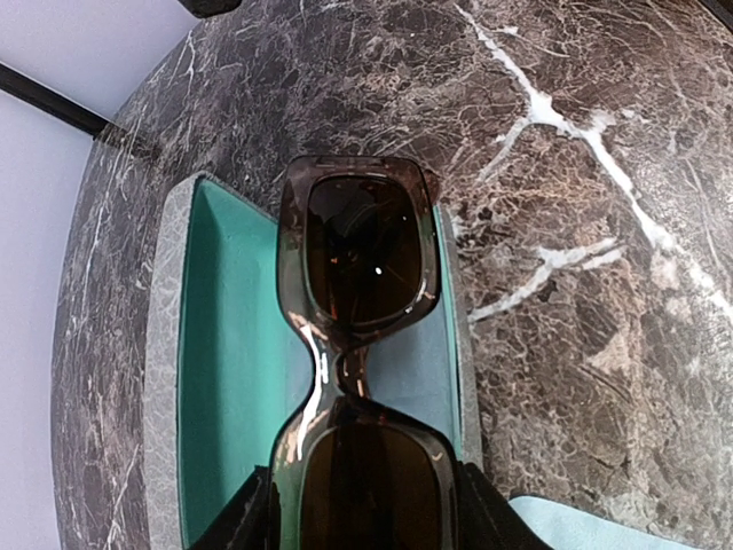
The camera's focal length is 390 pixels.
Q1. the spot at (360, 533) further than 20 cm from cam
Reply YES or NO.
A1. NO

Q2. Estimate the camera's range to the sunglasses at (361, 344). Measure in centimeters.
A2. Its depth is about 9.5 cm.

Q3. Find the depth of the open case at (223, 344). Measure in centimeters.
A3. Estimated at 12.0 cm.

